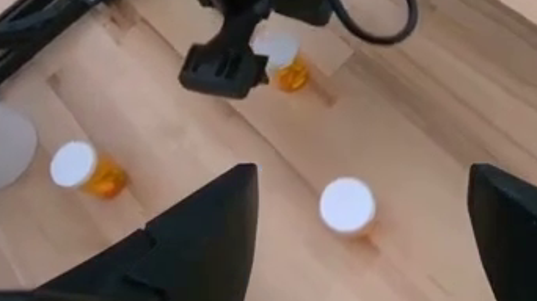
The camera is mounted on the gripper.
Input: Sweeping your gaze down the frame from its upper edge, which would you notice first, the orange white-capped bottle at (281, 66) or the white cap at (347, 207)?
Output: The orange white-capped bottle
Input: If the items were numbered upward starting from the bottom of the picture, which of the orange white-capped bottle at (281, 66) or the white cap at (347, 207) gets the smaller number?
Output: The white cap
